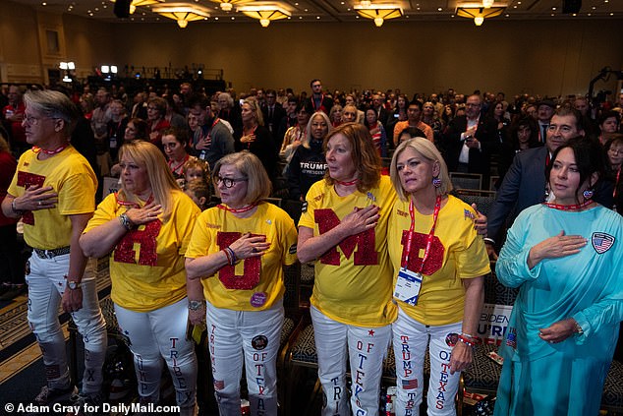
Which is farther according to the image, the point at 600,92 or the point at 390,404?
the point at 600,92

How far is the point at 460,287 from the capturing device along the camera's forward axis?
185cm

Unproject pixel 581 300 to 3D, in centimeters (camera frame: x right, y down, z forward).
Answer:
(101, 35, 174)

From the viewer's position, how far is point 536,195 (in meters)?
2.80

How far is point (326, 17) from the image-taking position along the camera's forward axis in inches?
774

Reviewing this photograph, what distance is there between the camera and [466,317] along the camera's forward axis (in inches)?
70.6

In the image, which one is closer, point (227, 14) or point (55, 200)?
point (55, 200)

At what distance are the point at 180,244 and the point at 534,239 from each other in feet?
4.97

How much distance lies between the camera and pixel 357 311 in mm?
1963

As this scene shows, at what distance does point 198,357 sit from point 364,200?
1515mm

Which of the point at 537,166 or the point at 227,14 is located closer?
the point at 537,166

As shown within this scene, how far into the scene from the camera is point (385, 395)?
2340 millimetres

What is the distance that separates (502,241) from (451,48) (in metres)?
18.9

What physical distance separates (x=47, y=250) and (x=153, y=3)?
13.6 m

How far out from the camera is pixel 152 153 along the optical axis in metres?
2.13

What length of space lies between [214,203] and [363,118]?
310 centimetres

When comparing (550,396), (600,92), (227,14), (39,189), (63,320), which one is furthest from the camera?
(227,14)

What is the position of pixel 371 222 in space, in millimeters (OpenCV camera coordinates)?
(245, 60, 1889)

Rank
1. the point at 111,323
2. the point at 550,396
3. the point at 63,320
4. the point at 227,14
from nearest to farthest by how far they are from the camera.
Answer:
1. the point at 550,396
2. the point at 111,323
3. the point at 63,320
4. the point at 227,14

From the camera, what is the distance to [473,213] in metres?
1.83

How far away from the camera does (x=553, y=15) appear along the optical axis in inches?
706

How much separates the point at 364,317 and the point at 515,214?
7.24 ft

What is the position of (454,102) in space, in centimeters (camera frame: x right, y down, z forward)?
(408, -300, 1329)
